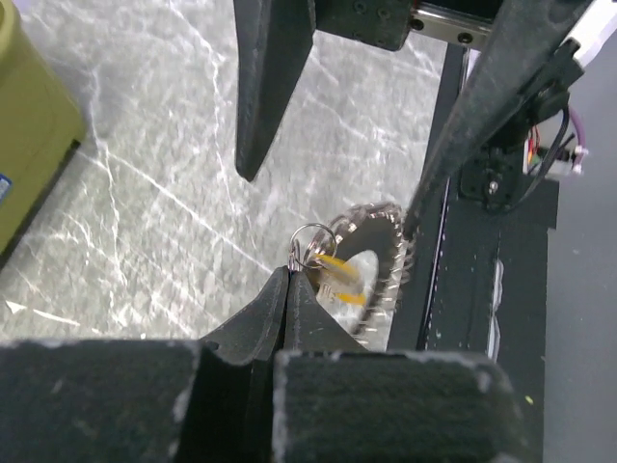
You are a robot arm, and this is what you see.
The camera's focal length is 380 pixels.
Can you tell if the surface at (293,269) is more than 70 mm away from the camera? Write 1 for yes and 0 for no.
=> 1
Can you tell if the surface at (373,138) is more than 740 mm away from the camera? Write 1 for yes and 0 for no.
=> 0
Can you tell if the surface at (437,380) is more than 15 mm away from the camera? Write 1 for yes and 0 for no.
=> 1
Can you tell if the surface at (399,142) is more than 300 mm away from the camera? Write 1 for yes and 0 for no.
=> 1
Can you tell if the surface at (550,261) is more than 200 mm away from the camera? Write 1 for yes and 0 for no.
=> 1
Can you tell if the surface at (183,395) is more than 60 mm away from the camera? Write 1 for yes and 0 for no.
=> 0
